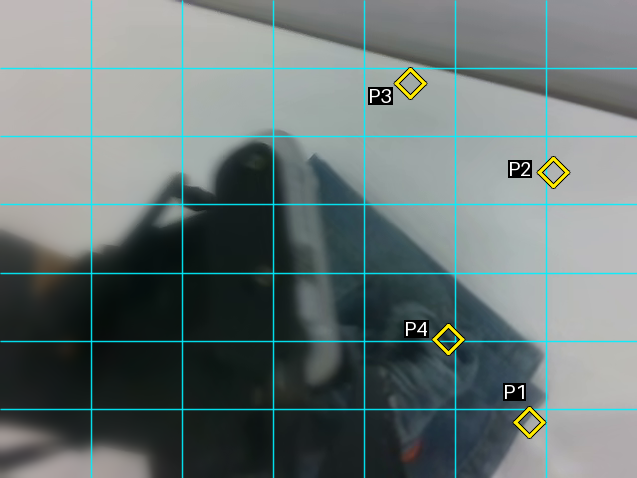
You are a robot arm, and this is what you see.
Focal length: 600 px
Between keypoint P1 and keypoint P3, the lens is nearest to keypoint P1.
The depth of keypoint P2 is 464 mm.
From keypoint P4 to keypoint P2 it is 154 mm.
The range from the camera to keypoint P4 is 430 mm.
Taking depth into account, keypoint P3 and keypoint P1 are 294 mm apart.
